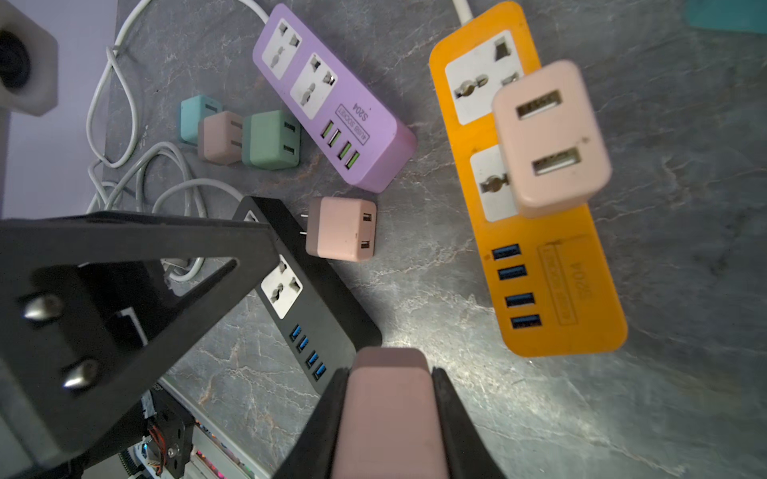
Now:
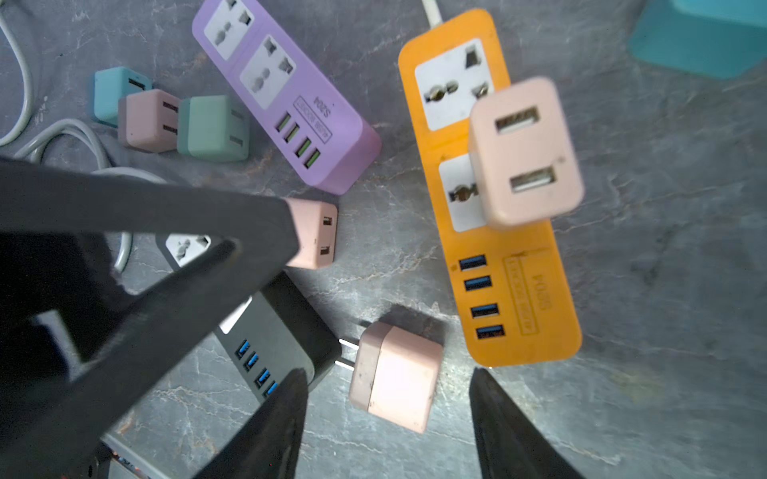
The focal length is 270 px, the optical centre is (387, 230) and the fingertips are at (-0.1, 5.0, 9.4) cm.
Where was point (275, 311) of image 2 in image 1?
[322, 300]
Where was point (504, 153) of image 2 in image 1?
[526, 138]
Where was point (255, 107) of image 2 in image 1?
[303, 119]
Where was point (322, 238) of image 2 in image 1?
[363, 233]
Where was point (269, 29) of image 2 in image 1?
[314, 48]
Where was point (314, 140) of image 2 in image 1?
[353, 143]
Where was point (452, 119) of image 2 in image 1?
[482, 112]
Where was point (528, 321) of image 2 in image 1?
[566, 311]
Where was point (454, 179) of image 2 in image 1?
[486, 170]
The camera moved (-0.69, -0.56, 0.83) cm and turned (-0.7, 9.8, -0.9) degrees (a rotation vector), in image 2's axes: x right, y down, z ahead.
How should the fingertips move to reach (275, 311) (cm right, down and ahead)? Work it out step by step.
Same point in image 1: (322, 300)
Lens distortion: small
Without the rotation = (322, 300) rotated by (0.7, -9.8, 0.9) degrees = (270, 299)
Parallax in y = 299 - 311 = -12 px
Pixels from centre = 299 - 230 = 69 px
Depth = (focal length * move down - pixels from centre * move ahead) / parallax = (270 * (-0.56) - 69 * 0.83) / (-12) = (-151.2 - 57.27) / (-12) = -208.47 / (-12) = 17.4 cm
Right of the camera ≈ -7.2 cm
Down from the camera ≈ 4.9 cm
Offset = (right, down, depth) - fingertips = (-7.2, 4.9, 17.4) - (-0.1, 5.0, 9.4) = (-7.1, -0.1, 8.0) cm
Is that point where the fingertips would close? no
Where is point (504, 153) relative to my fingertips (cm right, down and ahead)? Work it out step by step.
Same point in image 1: (526, 138)
Lens distortion: small
Without the rotation = (526, 138) rotated by (0.7, -9.8, 0.9) degrees = (474, 142)
Parallax in x = 474 - 504 = -30 px
Pixels from centre = 474 - 387 = 87 px
Depth = (focal length * move right - pixels from centre * move ahead) / parallax = (270 * (-0.69) - 87 * 0.83) / (-30) = (-186.3 - 72.21) / (-30) = -258.51 / (-30) = 8.6 cm
Right of the camera ≈ 3.7 cm
Down from the camera ≈ -2.3 cm
Offset = (right, down, depth) - fingertips = (3.7, -2.3, 8.6) - (-0.1, 5.0, 9.4) = (3.8, -7.3, -0.8) cm
Is that point where the fingertips would close? no
